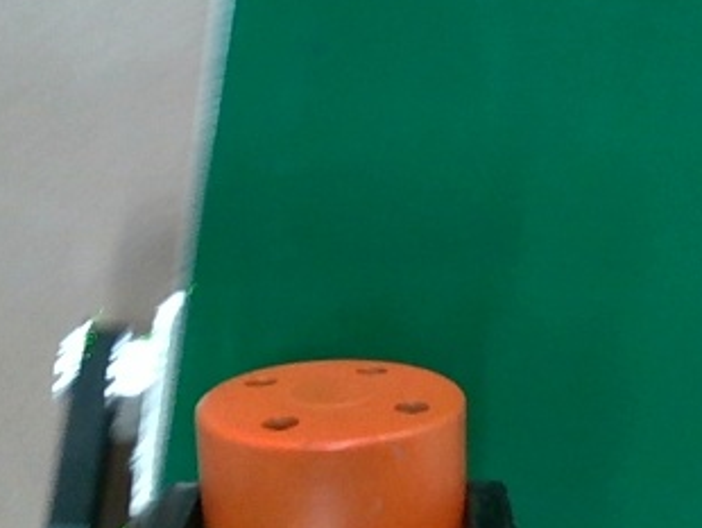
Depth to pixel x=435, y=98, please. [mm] Approx. 196 millimeters
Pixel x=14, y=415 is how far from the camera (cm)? Approx. 26.2 centimeters
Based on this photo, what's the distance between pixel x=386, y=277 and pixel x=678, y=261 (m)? Approx. 0.070 meters
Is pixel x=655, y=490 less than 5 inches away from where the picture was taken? No
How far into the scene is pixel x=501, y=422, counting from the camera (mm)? Approx. 206 millimeters
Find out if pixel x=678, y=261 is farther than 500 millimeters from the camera No
